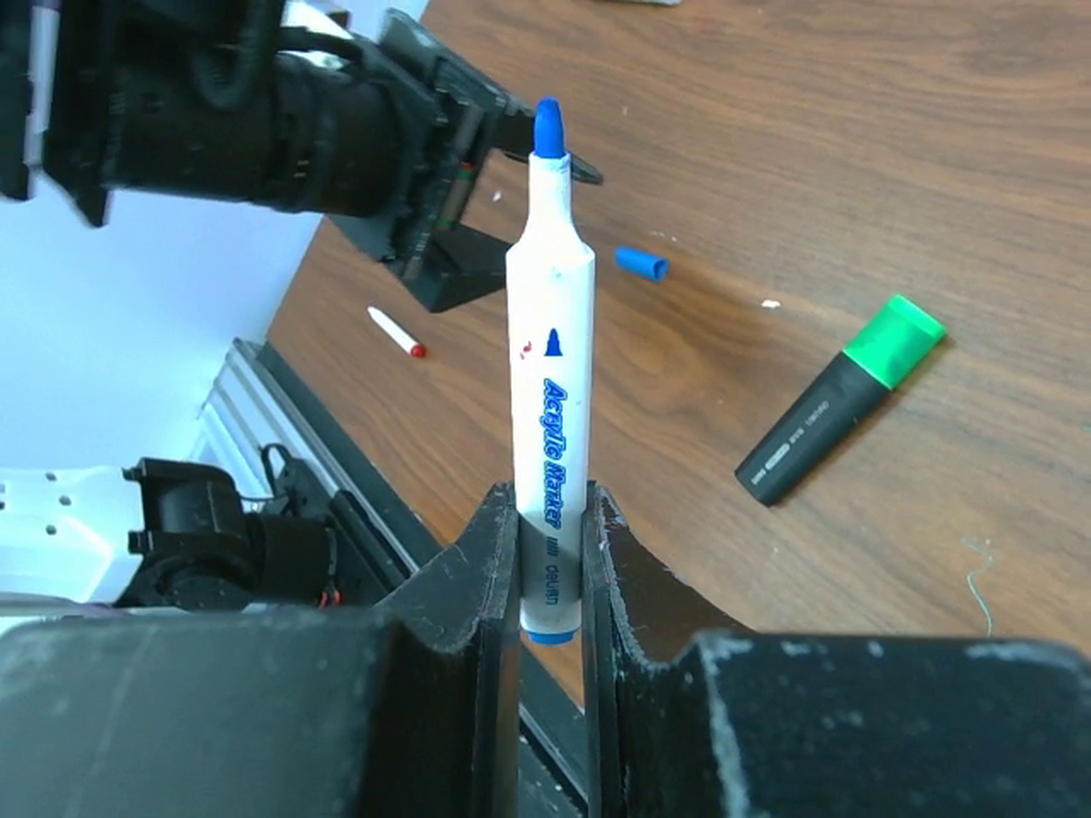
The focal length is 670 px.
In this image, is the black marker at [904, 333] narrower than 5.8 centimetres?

yes

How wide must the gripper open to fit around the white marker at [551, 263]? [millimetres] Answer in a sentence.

The true width of the white marker at [551, 263] is 12 millimetres.

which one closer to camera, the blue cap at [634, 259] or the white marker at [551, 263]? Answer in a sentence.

Weighing the blue cap at [634, 259] against the white marker at [551, 263] for camera distance, the nearer is the white marker.

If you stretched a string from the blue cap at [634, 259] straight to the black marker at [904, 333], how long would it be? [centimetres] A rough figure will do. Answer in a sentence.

The real-world distance between the blue cap at [634, 259] and the black marker at [904, 333] is approximately 15 centimetres.

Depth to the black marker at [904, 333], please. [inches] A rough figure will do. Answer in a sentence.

In this image, the depth of the black marker at [904, 333] is roughly 11 inches.

